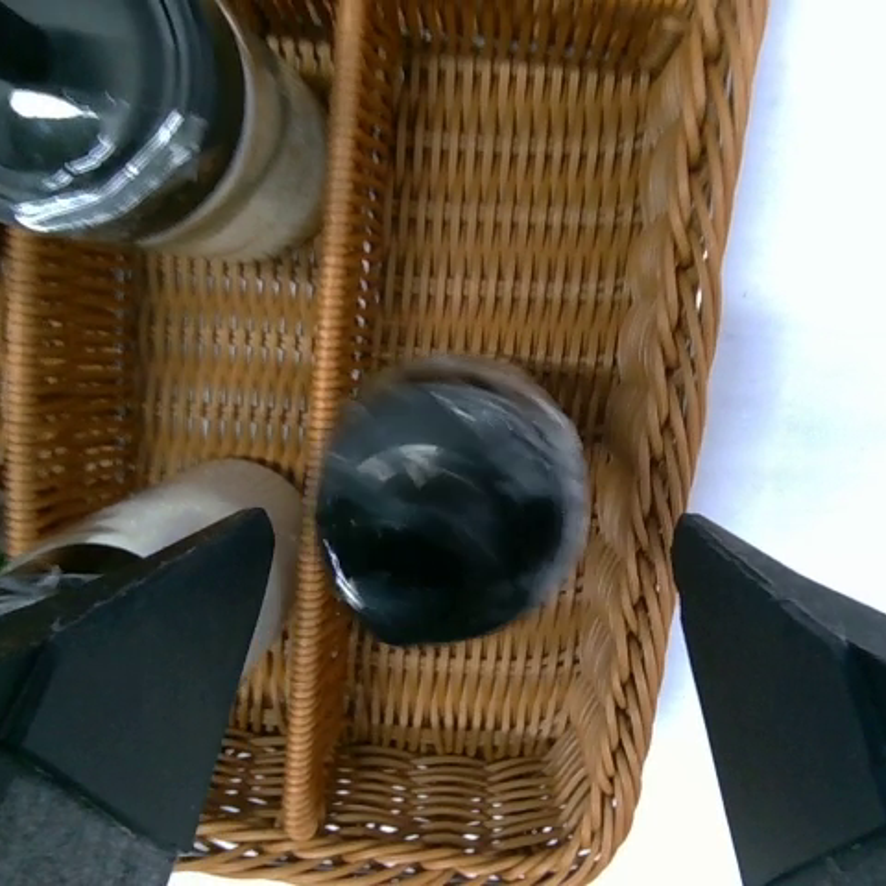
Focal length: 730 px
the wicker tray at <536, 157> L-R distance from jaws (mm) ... 18 right
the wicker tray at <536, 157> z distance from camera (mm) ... 238
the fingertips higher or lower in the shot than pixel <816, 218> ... lower
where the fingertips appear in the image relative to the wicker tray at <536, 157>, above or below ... below
